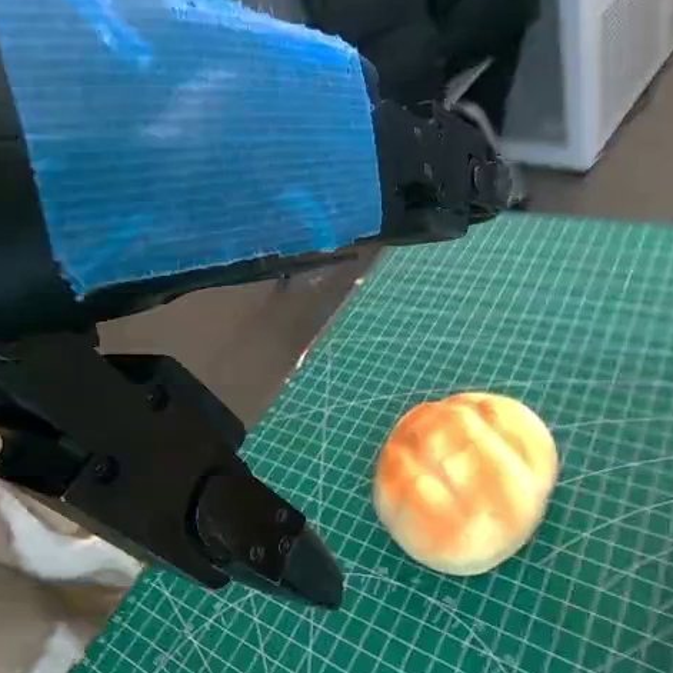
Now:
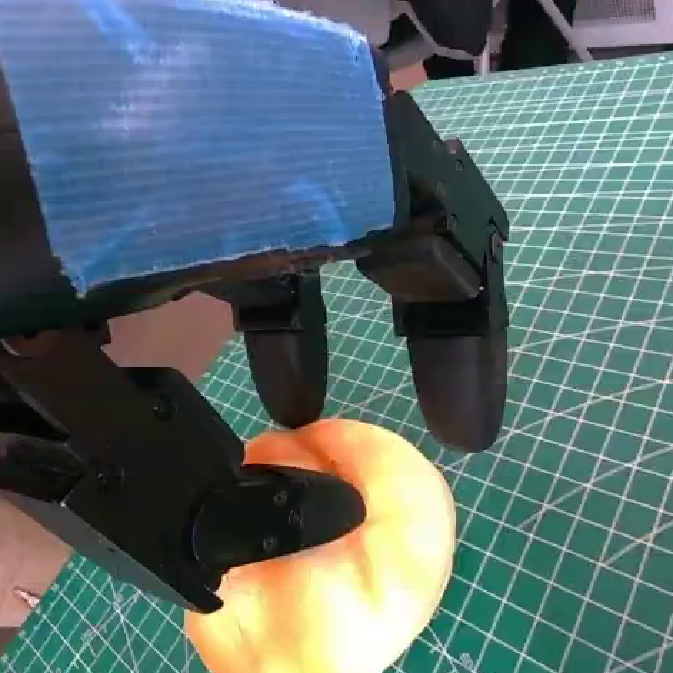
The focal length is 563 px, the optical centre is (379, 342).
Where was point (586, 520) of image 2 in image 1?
[588, 559]
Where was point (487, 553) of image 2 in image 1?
[518, 583]
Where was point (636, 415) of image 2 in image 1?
[617, 486]
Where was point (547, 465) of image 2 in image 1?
[556, 520]
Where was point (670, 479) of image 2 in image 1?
[643, 532]
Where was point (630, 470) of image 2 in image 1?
[615, 525]
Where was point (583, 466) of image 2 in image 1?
[582, 521]
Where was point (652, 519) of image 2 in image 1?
[632, 558]
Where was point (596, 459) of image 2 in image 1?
[591, 516]
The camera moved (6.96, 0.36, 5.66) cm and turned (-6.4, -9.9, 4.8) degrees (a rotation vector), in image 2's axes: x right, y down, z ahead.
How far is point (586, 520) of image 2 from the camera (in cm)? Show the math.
Same point in image 1: (588, 559)
Lens distortion: small
With the camera's turn undone = (588, 559) rotated by (6.4, 9.9, -4.8) degrees = (714, 482)
Disparity in x = 714 - 586 = 128 px
Pixels from centre = 714 - 379 = 335 px
Depth = (focal length * move right - pixels from centre * move ahead) / disparity = (563 * 6.96 - 335 * 5.66) / 128 = (3918.48 - 1896.1) / 128 = 2022.38 / 128 = 15.8 cm
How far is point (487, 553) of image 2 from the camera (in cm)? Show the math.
Same point in image 1: (518, 583)
Lens distortion: small
With the camera's turn undone = (518, 583) rotated by (6.4, 9.9, -4.8) degrees = (637, 507)
Disparity in x = 637 - 487 = 150 px
Pixels from centre = 637 - 379 = 258 px
Depth = (focal length * move right - pixels from centre * move ahead) / disparity = (563 * 6.96 - 258 * 5.66) / 150 = (3918.48 - 1460.28) / 150 = 2458.2 / 150 = 16.4 cm
